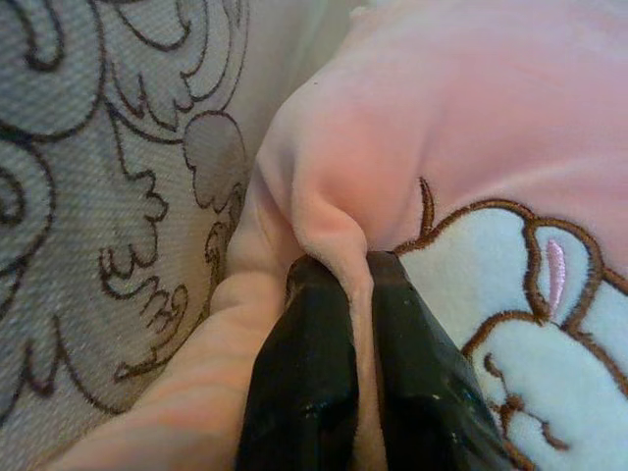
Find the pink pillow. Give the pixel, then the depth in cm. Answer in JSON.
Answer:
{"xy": [471, 129], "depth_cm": 10.4}

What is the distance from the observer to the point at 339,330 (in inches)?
2.66

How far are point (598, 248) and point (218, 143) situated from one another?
0.108 meters

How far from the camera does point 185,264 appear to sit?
124mm

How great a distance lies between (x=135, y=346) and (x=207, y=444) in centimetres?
5.6

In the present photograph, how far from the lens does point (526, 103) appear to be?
105mm

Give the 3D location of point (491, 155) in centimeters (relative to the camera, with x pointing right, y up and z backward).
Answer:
(4.4, 2.1, -10.2)

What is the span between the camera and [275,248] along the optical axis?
0.348ft

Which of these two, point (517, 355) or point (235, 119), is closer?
point (517, 355)

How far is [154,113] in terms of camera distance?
0.100 meters

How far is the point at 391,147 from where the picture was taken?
101 millimetres

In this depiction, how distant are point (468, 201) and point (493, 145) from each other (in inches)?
0.61

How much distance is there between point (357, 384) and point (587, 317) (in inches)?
2.12

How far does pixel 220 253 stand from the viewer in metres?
0.138

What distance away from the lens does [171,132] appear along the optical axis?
0.353 ft

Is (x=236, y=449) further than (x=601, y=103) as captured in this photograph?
No

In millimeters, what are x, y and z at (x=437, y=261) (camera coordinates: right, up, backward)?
(29, -6, -97)

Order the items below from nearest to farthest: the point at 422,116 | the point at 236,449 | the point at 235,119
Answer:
the point at 236,449
the point at 422,116
the point at 235,119
